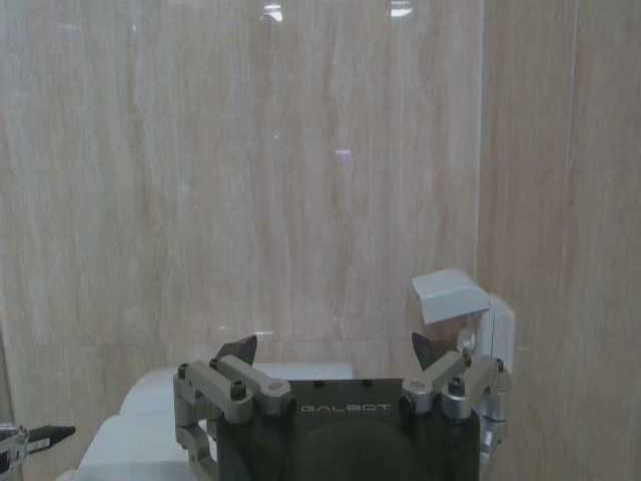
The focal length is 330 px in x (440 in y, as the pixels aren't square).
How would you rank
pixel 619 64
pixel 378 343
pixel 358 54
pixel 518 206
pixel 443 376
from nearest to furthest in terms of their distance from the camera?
pixel 443 376, pixel 619 64, pixel 518 206, pixel 358 54, pixel 378 343

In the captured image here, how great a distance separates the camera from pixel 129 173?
2.225 ft

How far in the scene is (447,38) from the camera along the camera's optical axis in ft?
2.089

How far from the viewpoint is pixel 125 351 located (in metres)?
0.722

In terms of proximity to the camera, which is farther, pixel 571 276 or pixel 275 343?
pixel 275 343

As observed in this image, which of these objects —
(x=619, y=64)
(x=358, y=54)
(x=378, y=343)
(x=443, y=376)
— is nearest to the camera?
(x=443, y=376)

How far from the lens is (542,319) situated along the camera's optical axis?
468 mm

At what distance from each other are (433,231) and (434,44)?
11.00 inches

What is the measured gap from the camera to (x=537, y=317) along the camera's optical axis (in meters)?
0.478

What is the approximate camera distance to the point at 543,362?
46.8cm

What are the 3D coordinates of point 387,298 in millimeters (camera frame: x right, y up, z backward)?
(138, -86, -689)

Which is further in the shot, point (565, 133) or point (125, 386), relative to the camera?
point (125, 386)

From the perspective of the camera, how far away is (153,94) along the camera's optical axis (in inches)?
26.01

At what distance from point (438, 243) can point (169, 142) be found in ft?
1.899

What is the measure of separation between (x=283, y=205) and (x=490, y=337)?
1.396ft

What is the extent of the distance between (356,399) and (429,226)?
0.577 meters

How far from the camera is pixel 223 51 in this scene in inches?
25.47

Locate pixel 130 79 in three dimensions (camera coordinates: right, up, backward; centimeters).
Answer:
(-39.4, 25.4, -66.1)

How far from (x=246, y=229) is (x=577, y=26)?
583 mm

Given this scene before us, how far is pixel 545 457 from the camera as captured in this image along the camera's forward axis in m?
0.471

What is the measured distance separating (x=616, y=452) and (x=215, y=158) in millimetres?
698

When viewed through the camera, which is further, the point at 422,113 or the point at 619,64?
the point at 422,113

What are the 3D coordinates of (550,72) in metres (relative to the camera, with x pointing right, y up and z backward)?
(0.318, 0.179, -0.445)
